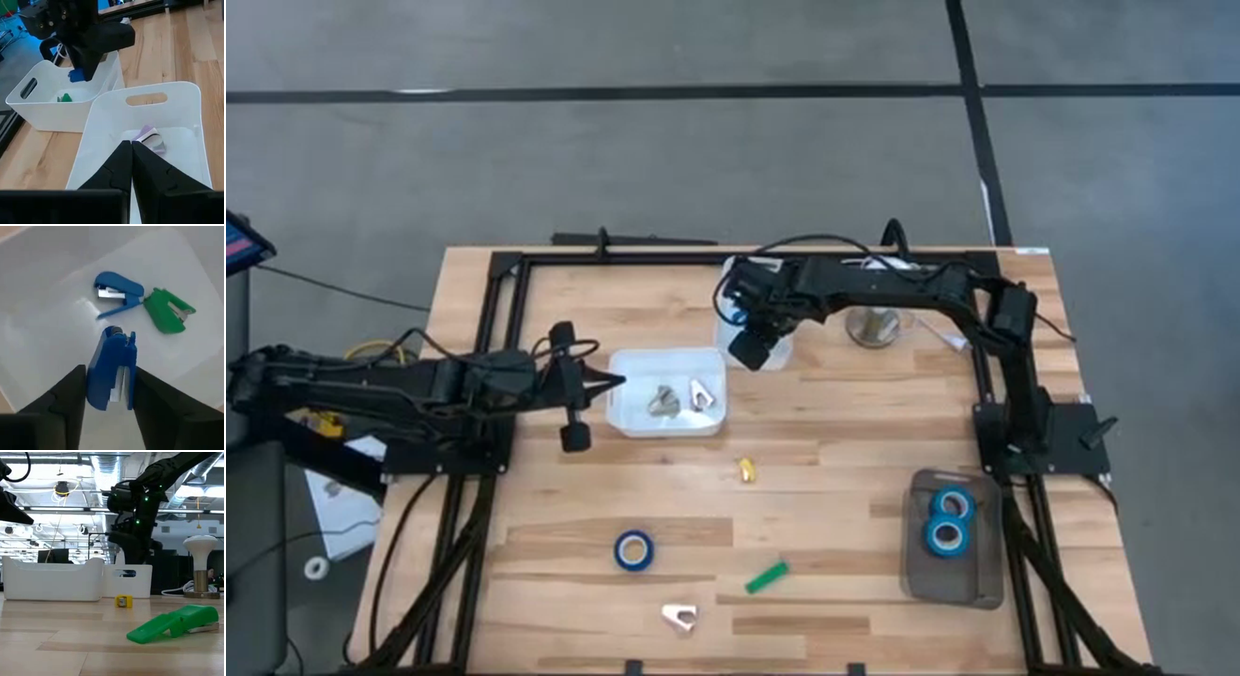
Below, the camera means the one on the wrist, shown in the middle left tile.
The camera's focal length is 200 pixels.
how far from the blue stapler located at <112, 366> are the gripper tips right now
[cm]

1.7 cm

